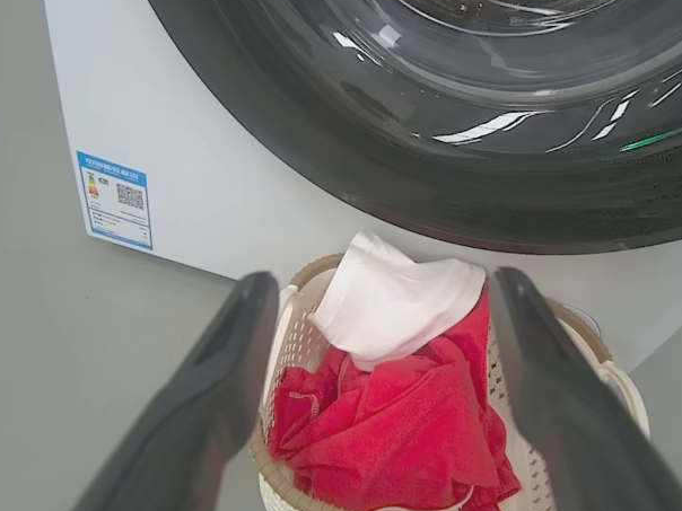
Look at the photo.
Compute the norm of the vector from the surface at (355, 91) to the surface at (258, 239). Round it.
23cm
How far from the camera would you say the surface at (69, 181) is? Round it.
69cm
how far the surface at (69, 181) from the surface at (334, 370)
Round it.
43cm
I wonder if the surface at (76, 62) is further away from the camera than the surface at (258, 239). (Y/N)
N
Between the surface at (355, 91) and the surface at (334, 370), which is at greater depth?
the surface at (334, 370)
How much distance separates the camera from the surface at (324, 208)? Round it.
50cm
What depth would a depth sensor at the camera report for the surface at (129, 369)? Round it.
55cm
Estimate the real-world distance between the surface at (129, 369) and the surface at (76, 62). Round it.
29cm
